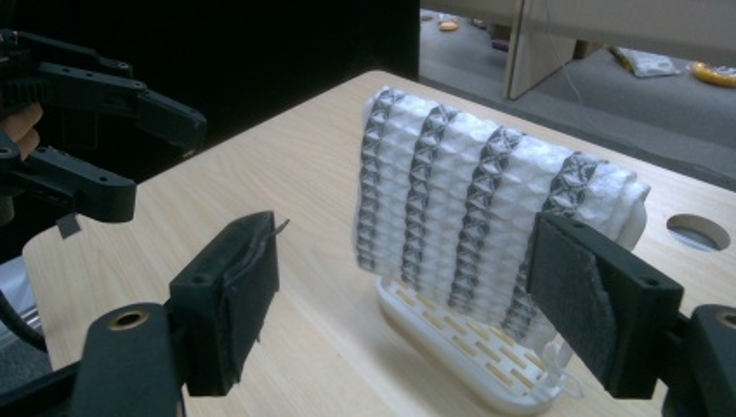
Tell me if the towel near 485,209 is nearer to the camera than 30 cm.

yes

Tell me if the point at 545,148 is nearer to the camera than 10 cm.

no

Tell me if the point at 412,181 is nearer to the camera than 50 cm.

yes

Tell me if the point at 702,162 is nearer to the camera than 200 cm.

yes

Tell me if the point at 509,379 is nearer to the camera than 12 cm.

no

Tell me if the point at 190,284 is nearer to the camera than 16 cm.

yes

